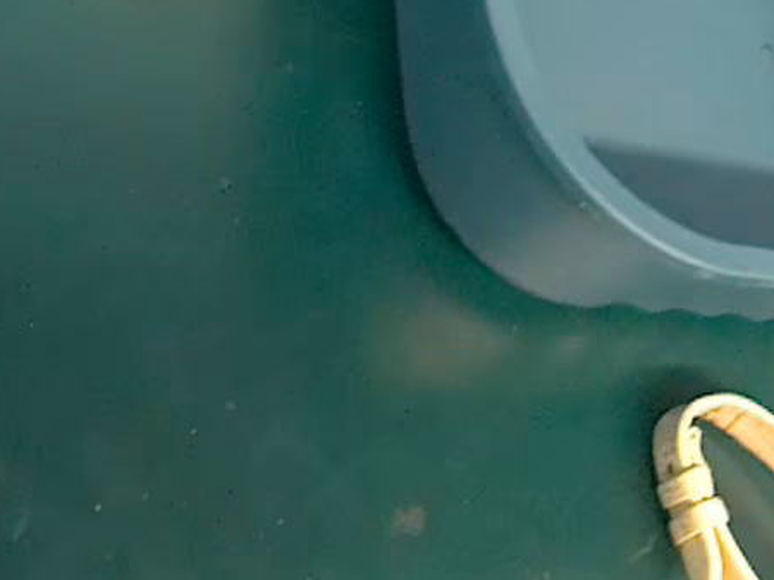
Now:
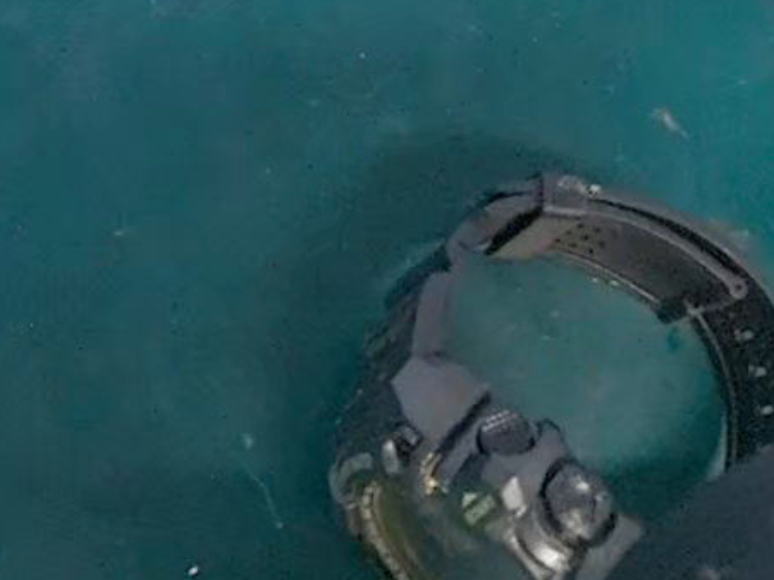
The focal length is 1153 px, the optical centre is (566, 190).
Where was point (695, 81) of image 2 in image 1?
out of view
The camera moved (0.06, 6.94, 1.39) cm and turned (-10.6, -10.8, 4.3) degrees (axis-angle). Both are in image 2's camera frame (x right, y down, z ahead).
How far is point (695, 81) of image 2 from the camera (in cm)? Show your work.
Match in image 1: out of view, so can't triangulate
Estimated depth ≈ 22.5 cm
